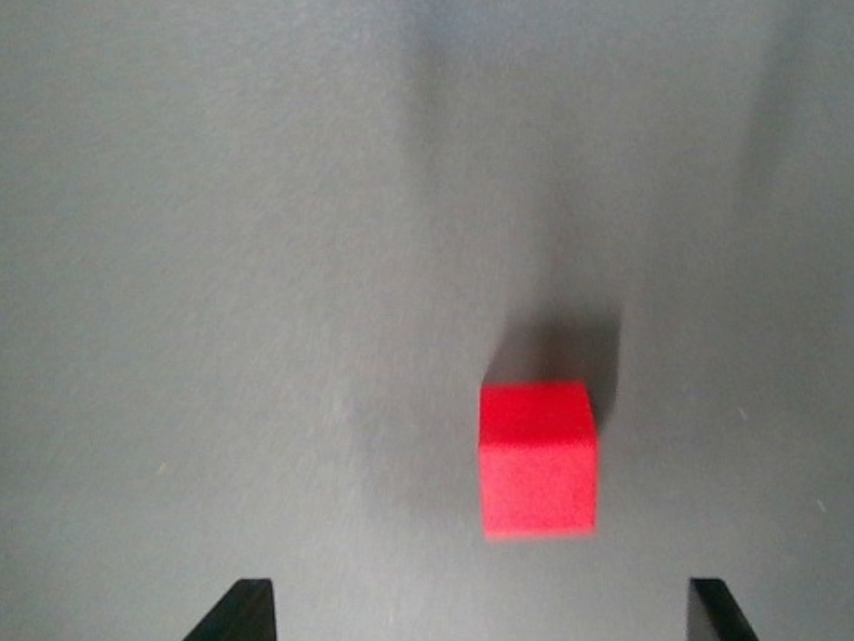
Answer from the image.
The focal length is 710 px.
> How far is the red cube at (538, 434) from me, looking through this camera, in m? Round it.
It's roughly 0.21 meters from the lens.
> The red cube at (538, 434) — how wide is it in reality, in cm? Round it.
Maybe 3 centimeters.
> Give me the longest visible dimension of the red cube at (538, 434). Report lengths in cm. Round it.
I'd guess 5 centimeters.
